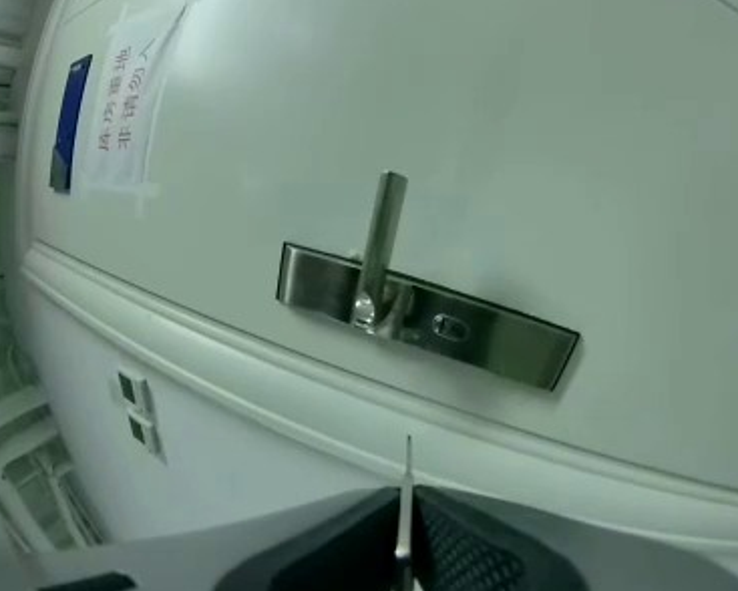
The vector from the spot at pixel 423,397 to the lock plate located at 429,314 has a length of 10.4 centimeters.
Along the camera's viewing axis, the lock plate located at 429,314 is 29.7 centimeters out.
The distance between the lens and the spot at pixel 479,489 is 30.1 centimeters.
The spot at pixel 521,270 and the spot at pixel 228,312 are 36.1 centimeters apart.
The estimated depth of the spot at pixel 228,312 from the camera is 39.7 centimeters.
